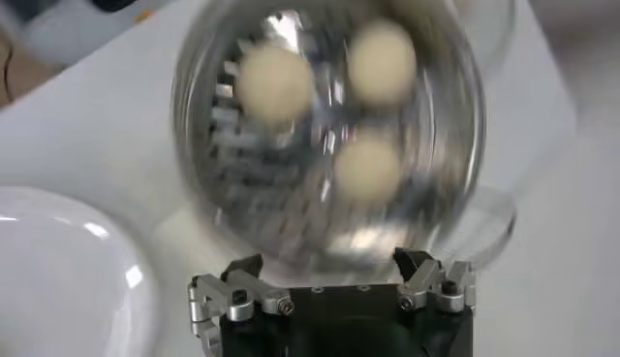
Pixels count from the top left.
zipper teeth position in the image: no zipper teeth in view
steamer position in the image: x=208, y=165
